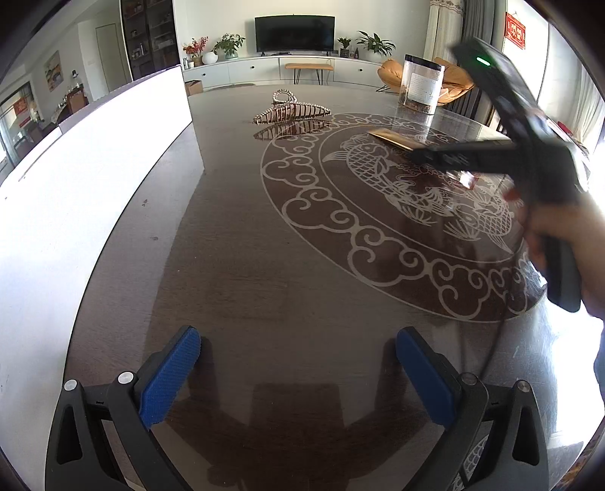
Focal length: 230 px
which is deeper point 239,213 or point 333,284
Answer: point 239,213
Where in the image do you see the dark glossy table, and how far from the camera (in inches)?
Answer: 245,264, 6in
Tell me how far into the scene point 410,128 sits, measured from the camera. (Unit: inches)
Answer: roughly 12in
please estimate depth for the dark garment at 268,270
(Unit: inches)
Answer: not found
